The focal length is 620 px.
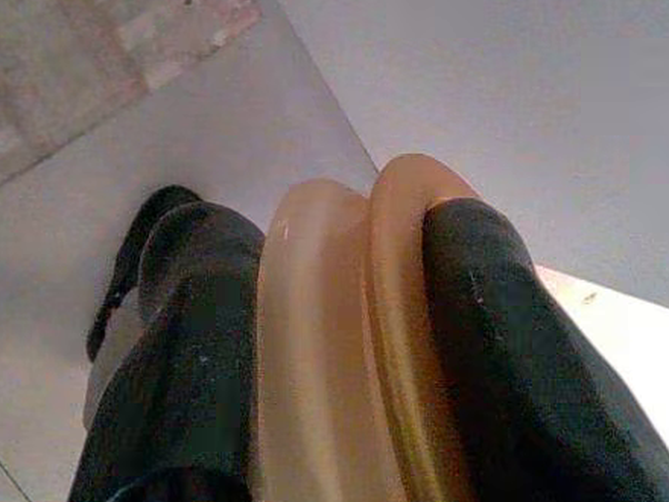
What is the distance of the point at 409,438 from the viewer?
6.3 cm

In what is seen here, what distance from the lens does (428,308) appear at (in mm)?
74

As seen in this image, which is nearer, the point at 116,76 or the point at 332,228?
the point at 332,228

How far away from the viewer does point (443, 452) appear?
0.205 feet

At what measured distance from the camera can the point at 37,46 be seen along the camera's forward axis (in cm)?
57.4

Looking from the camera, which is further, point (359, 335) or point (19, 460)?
point (19, 460)

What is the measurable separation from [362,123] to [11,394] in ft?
1.471

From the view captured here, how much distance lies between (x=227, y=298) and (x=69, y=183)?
59.4cm

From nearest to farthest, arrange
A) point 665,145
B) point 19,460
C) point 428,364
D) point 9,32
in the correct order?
1. point 428,364
2. point 665,145
3. point 9,32
4. point 19,460

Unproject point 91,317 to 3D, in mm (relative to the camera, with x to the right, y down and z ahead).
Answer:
(-248, 67, 626)

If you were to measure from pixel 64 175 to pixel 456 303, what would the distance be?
0.606 meters

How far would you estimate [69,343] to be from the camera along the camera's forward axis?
24.70 inches

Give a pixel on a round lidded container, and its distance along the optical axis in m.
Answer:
(358, 362), 0.069 m

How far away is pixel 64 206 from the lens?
0.603 metres

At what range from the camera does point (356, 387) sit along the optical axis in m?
0.066

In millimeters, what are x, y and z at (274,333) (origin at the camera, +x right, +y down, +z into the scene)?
(-7, 9, 69)

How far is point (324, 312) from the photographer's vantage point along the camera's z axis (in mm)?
72
